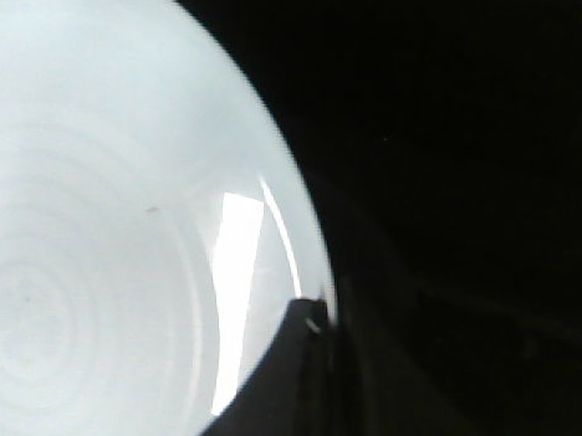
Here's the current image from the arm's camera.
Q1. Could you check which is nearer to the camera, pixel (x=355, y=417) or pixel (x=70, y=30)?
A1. Pixel (x=355, y=417) is nearer.

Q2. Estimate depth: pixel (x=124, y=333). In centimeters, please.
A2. 15 cm, roughly.

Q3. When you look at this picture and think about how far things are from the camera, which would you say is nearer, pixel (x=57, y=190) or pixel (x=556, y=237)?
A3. The nearer one is pixel (x=57, y=190).

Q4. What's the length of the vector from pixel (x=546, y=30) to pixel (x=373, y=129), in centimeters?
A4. It comes to 6 cm.

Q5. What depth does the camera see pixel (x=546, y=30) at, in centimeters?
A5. Estimated at 19 cm.

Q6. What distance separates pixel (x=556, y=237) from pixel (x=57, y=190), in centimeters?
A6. Best guess: 14 cm.

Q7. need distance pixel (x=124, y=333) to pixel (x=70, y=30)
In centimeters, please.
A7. Looks like 7 cm.

